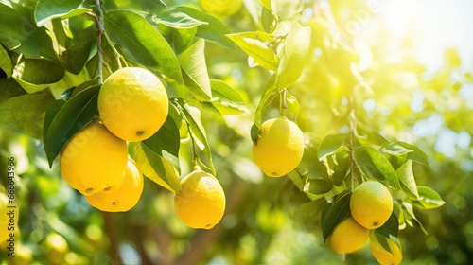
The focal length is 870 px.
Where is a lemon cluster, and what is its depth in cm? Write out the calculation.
Position in the image: (110, 139)
Edge pixels: (91, 203), (144, 69)
Size in pixels = √((144 - 91)² + (203 - 69)²) = 144 px
Physical size ≈ 13.8 cm
Depth = focal length × physical size / size in pixels = 870 × 13.8 / 144 = 83.4 cm
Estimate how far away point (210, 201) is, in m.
0.973
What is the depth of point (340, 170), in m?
1.105
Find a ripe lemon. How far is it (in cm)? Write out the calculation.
Position in the image: (93, 159)
Edge pixels: (72, 186), (112, 134)
Size in pixels = √((112 - 72)² + (186 - 134)²) = 66 px
Physical size ≈ 6.3 cm
Depth = focal length × physical size / size in pixels = 870 × 6.3 / 66 = 83.0 cm
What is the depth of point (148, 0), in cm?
97.0
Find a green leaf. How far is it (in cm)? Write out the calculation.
Position in the image: (69, 120)
Edge pixels: (44, 150), (96, 85)
Size in pixels = √((96 - 44)² + (150 - 85)²) = 83 px
Physical size ≈ 8.1 cm
Depth = focal length × physical size / size in pixels = 870 × 8.1 / 83 = 84.9 cm
